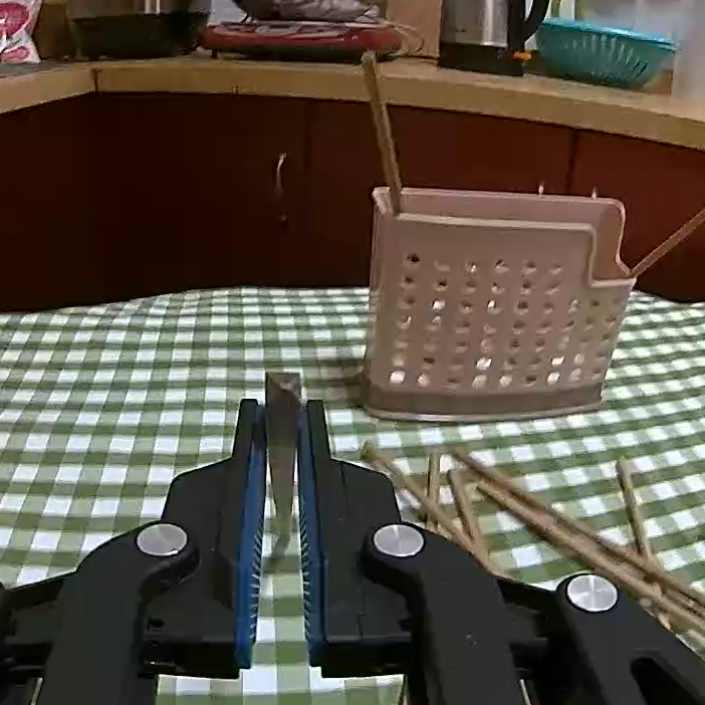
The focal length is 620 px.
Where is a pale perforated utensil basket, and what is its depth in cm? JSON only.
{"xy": [496, 296], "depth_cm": 37.5}
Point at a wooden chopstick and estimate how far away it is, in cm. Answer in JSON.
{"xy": [491, 478], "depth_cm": 35.4}
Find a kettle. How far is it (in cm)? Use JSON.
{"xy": [485, 20], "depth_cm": 90.5}
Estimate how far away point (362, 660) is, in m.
0.060
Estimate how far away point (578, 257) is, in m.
0.364
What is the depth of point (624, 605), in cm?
5.5
